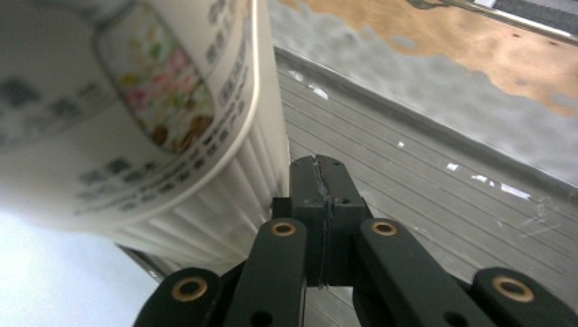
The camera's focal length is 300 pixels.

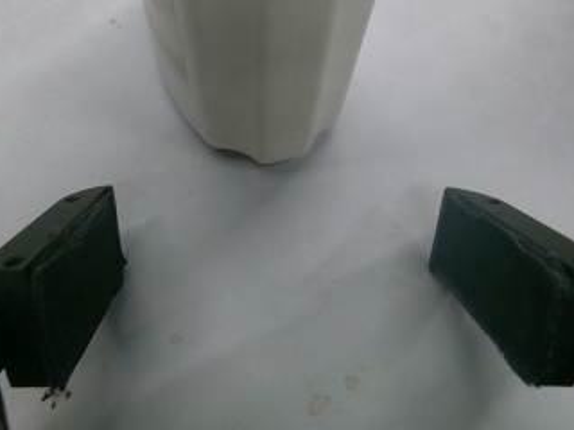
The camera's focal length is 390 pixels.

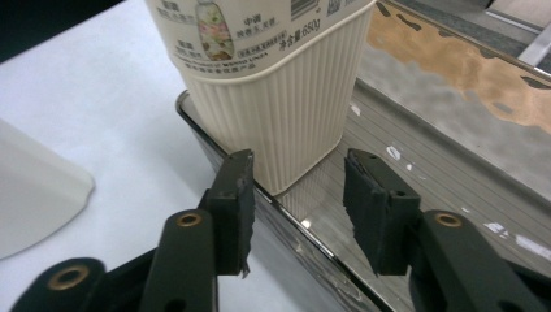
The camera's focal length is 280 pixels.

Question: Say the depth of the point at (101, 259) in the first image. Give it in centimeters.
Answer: Approx. 16.2cm.

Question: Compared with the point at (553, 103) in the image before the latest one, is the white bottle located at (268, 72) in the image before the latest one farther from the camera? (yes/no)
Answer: No.

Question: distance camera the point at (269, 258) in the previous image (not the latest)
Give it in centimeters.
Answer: Approx. 10.0cm.

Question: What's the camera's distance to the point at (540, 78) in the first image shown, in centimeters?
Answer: Approx. 12.8cm.

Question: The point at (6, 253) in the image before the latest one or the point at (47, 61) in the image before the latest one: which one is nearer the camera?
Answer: The point at (6, 253) in the image before the latest one.

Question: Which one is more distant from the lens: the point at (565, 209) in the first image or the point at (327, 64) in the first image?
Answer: The point at (327, 64) in the first image.

